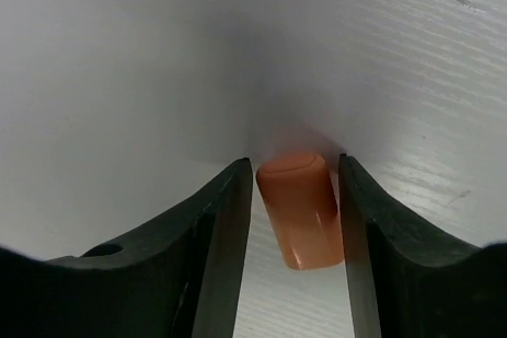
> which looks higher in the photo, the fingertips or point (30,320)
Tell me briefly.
In the photo, the fingertips appear higher than point (30,320).
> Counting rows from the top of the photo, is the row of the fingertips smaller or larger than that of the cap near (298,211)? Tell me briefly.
The row number is smaller for the fingertips.
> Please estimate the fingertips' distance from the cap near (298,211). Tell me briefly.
The distance separating the cap near (298,211) from the fingertips is 1.7 centimeters.
